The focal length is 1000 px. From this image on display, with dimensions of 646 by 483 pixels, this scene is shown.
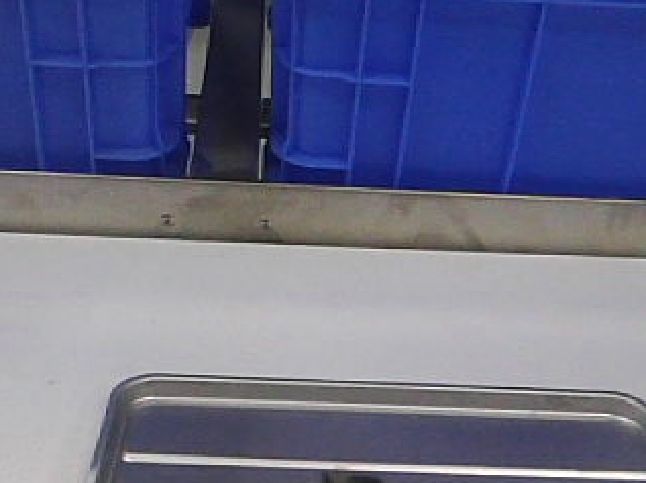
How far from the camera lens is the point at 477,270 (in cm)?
57.0

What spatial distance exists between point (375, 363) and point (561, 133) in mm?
187

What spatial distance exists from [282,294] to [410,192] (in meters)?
0.10

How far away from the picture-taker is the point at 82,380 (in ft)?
1.47

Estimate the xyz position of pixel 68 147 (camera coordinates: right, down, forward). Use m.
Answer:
(-0.143, -0.052, 0.566)

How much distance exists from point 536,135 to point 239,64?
9.06 inches

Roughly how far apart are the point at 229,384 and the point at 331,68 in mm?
195

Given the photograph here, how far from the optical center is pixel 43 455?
40.0 cm

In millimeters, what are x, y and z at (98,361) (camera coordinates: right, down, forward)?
(-104, 56, 462)

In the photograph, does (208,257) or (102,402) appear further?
(208,257)

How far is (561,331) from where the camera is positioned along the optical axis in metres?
0.51

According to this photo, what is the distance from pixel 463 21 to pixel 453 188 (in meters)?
0.10

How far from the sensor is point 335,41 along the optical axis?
53.5 cm

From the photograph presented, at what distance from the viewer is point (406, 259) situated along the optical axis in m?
0.57

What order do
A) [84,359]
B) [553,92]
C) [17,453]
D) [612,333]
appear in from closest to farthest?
[17,453]
[84,359]
[612,333]
[553,92]

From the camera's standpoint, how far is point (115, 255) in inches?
21.92

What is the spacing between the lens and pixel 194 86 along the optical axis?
26.58 inches

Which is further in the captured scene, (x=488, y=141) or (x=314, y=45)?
(x=488, y=141)

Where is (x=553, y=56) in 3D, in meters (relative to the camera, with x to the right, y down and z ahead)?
(0.123, -0.099, 0.543)

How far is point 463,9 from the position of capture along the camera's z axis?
52.5 centimetres

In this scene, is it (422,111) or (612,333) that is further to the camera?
(422,111)

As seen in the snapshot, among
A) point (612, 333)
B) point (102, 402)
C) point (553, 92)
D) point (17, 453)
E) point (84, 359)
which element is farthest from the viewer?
point (553, 92)
